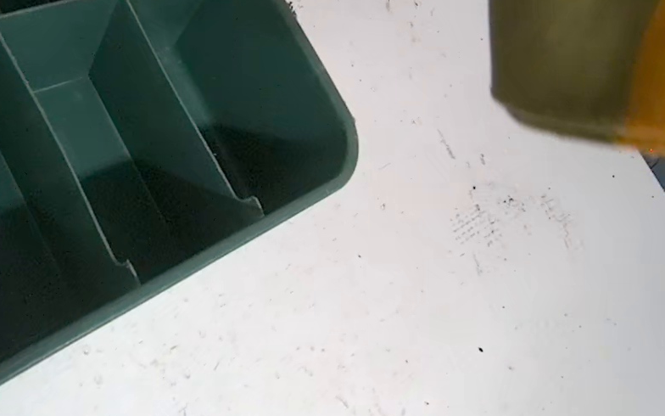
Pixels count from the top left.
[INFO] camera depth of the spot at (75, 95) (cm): 27.5
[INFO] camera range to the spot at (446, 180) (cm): 42.3
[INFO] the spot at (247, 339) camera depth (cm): 29.2
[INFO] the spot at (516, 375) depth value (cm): 39.6
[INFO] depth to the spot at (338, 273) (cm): 34.1
